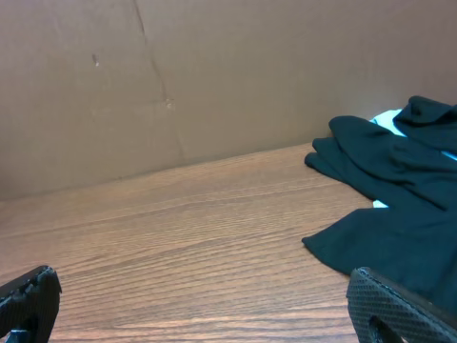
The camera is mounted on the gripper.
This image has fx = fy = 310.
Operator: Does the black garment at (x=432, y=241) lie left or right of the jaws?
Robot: Should be right.
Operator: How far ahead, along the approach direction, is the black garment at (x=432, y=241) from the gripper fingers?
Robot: 17.4 cm ahead.
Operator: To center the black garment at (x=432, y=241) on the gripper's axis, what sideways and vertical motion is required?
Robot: Shift 22.4 cm right and 11.7 cm down.
